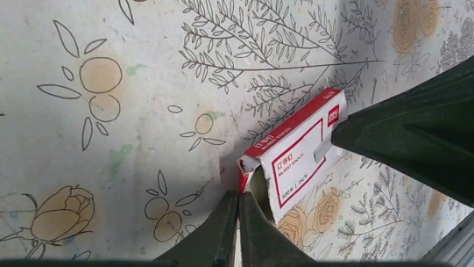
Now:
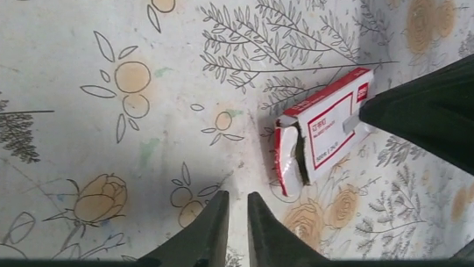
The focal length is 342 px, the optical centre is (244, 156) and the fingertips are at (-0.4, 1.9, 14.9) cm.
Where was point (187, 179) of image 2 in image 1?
[164, 188]
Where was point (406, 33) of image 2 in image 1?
[392, 32]
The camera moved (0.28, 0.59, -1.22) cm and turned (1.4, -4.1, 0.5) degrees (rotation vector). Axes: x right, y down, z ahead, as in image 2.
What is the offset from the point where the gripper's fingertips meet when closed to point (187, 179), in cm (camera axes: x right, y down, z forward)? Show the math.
In image 1: (164, 188)
Lens distortion: small
Corrected for the turn = (164, 188) rotated by (-1.4, 4.1, -0.5) degrees = (190, 197)
Parallax in y = 197 - 179 = 18 px
Pixels from centre = 197 - 156 = 41 px
Depth = (focal length * move down - pixels from centre * move ahead) / parallax = (342 * 0.59 - 41 * (-1.22)) / 18 = (201.78 - (-50.02)) / 18 = 251.8 / 18 = 14.0 cm
Right of the camera = (x - centre x) * depth / focal length = (187 - 244) * 14.0 / 342 = -2.3 cm
Down from the camera = (y - centre y) * depth / focal length = (179 - 156) * 14.0 / 342 = 0.9 cm
From the fingertips = (right, down, depth) - fingertips = (-2.3, 0.9, 14.0) - (-0.4, 1.9, 14.9) = (-1.9, -1.0, -0.9) cm
Is that point where the fingertips would close? maybe
